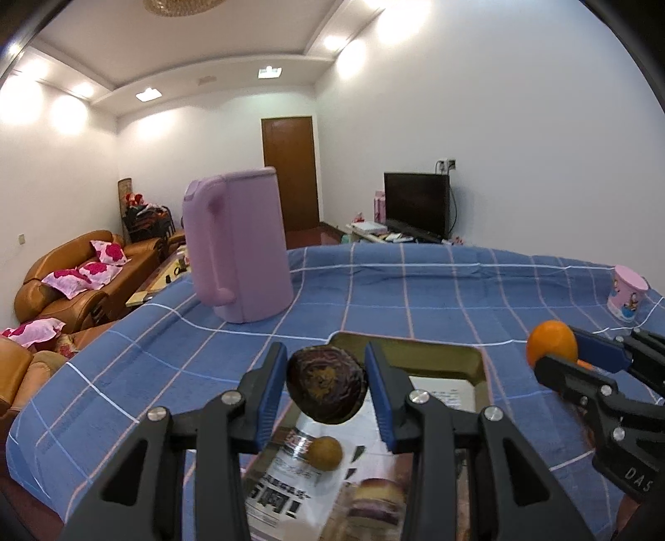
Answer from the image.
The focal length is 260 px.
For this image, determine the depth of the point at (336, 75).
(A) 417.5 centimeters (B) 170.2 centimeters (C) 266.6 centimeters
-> (C) 266.6 centimeters
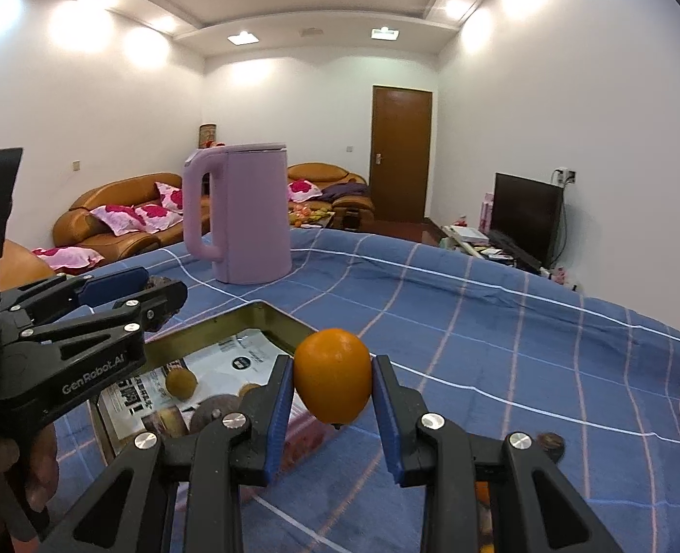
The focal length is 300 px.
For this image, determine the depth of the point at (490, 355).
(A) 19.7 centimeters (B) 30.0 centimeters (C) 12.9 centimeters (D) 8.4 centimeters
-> (B) 30.0 centimeters
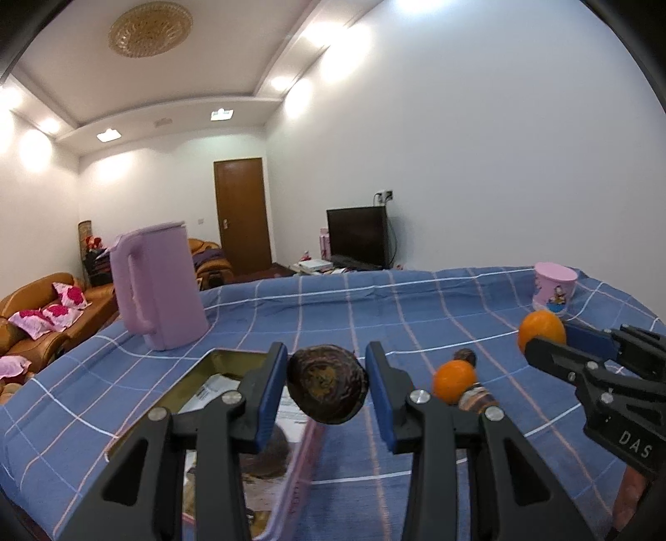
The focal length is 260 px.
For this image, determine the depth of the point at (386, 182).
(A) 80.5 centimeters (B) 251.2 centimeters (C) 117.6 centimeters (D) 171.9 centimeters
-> (D) 171.9 centimeters
